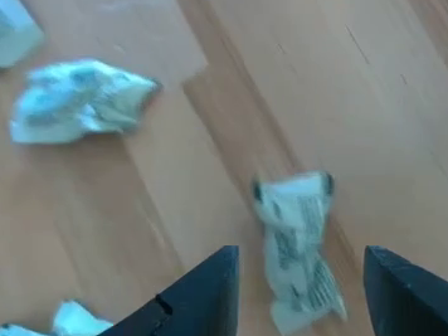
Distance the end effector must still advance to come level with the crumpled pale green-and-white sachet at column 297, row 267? About 19 mm.
